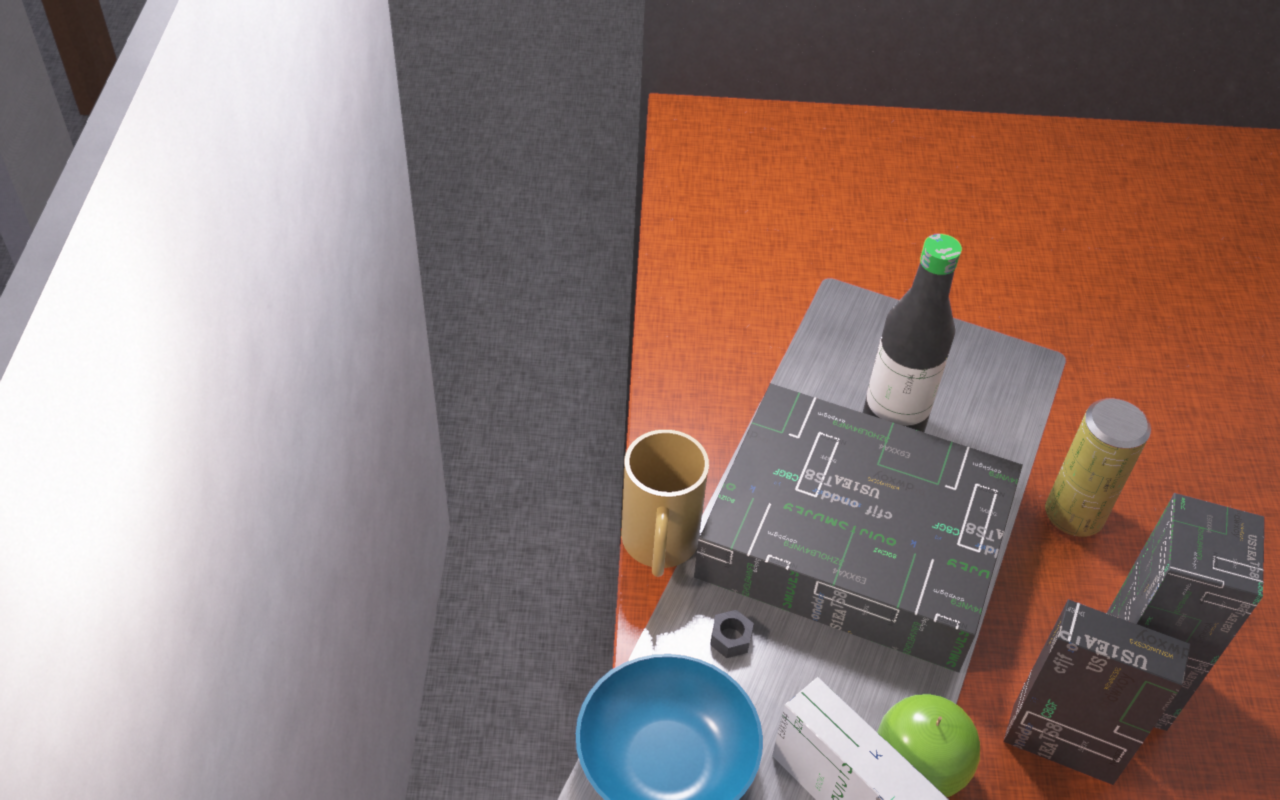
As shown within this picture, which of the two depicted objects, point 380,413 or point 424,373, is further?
point 424,373

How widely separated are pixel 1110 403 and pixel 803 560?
0.947 ft

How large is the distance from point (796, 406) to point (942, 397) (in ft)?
0.583

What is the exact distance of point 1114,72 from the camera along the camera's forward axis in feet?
5.069

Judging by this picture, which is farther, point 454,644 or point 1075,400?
point 454,644

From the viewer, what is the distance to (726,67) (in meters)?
1.562

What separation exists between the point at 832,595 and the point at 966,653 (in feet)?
0.376

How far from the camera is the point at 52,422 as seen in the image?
719 millimetres

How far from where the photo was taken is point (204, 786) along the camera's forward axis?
1.021 meters

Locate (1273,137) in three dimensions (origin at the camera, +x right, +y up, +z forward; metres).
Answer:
(0.740, 0.307, 1.585)

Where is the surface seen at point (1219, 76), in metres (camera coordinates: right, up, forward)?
(0.659, 0.368, 1.543)

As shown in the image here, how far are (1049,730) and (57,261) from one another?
76.6 cm

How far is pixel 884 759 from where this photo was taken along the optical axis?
0.963m

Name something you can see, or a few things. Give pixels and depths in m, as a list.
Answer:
- box (860, 525): 1.124 m
- can (1097, 466): 1.124 m

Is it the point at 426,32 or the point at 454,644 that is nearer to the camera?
the point at 454,644

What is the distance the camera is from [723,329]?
53.11 inches

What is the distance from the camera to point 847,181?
59.20 inches

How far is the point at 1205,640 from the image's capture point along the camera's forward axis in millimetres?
982
